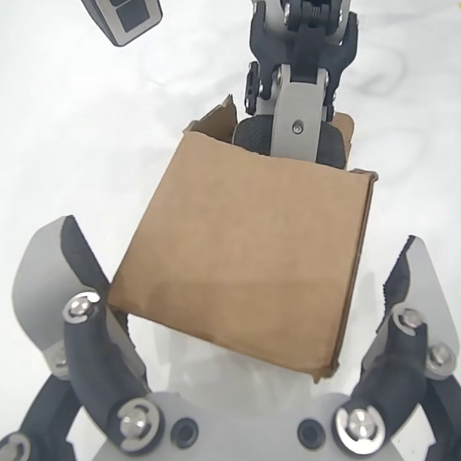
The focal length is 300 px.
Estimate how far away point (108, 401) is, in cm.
6.3
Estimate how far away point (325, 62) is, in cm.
13.2
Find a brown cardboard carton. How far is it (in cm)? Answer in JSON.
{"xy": [243, 254], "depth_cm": 10.9}
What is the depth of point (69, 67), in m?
0.28
